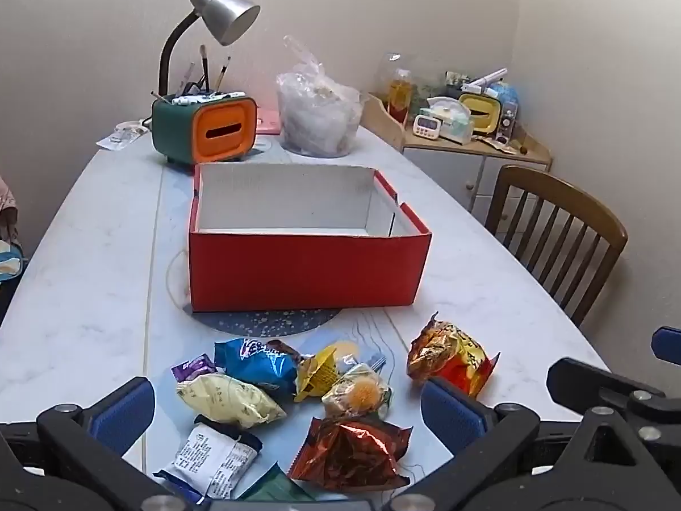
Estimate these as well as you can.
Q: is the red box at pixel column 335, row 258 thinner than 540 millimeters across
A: Yes.
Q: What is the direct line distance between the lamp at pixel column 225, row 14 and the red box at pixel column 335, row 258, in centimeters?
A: 73.9 centimeters.
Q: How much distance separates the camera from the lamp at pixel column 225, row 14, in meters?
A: 0.854 meters.
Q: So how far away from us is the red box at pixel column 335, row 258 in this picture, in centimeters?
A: 46.9 centimeters.
